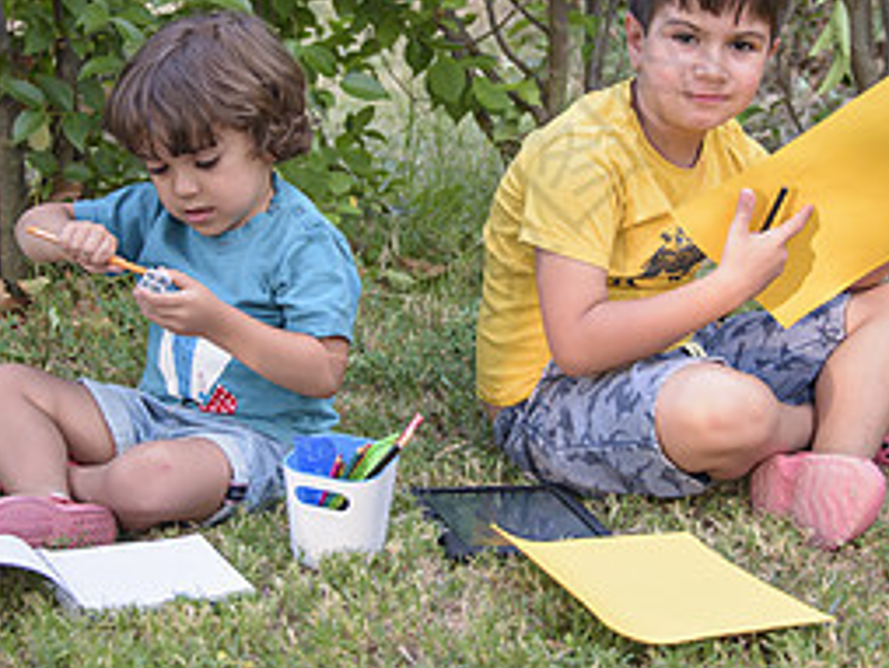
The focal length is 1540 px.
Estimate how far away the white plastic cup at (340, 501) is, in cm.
206.8
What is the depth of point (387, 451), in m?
2.07
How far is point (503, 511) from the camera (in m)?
2.31
